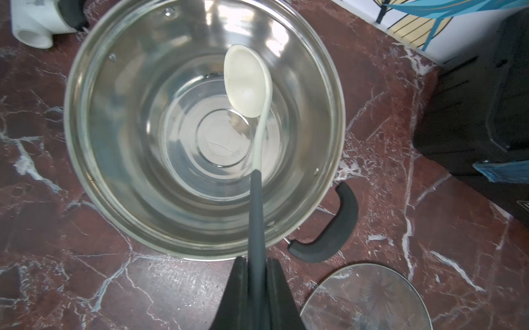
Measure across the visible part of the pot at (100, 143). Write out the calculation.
Physical size: about 25.6 cm
Edges: (64, 130), (344, 130)
Apparent size = 344 - 64 = 280 px
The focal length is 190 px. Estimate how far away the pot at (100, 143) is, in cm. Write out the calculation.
Distance from the camera = focal length * physical size / apparent size = 190 * 25.6 / 280 = 17.4 cm
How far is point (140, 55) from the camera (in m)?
0.20
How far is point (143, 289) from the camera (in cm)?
26.0
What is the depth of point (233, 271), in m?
0.08
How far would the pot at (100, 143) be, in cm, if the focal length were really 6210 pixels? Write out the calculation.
Distance from the camera = focal length * physical size / apparent size = 6210 * 25.6 / 280 = 567.8 cm
